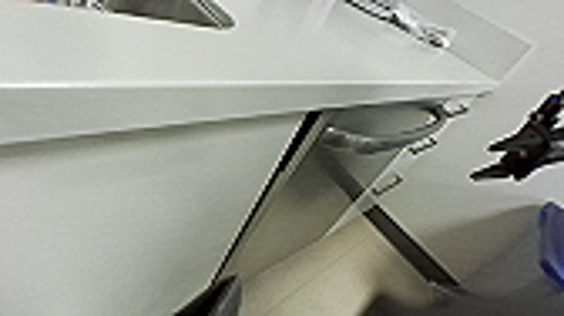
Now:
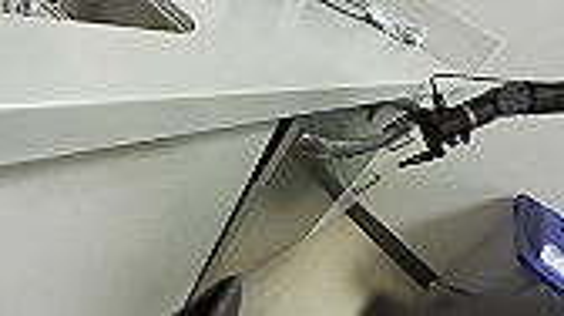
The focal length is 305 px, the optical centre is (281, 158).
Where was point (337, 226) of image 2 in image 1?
[355, 228]
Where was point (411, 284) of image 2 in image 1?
[428, 289]
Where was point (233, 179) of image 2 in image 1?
[259, 172]
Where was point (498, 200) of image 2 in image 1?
[524, 207]
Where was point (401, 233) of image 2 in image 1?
[419, 237]
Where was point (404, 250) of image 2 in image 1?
[421, 253]
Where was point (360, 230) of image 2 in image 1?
[378, 233]
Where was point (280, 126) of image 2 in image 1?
[307, 119]
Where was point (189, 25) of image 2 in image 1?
[227, 22]
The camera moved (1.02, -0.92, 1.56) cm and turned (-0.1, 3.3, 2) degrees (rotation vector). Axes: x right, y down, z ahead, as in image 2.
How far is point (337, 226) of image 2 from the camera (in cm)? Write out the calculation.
In image 1: (355, 228)
Lens distortion: small
Without the rotation = (355, 228) rotated by (0.1, -3.3, -2) degrees = (339, 224)
Shift in x = 339 - 337 = 2 px, too small to triangulate
Depth ~ 157.0 cm
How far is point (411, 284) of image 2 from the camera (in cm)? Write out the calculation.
In image 1: (428, 289)
Lens distortion: small
Without the rotation = (428, 289) rotated by (0.1, -3.3, -2) degrees = (411, 280)
Shift in y = 280 - 284 = -4 px, too small to triangulate
Depth ~ 147.3 cm
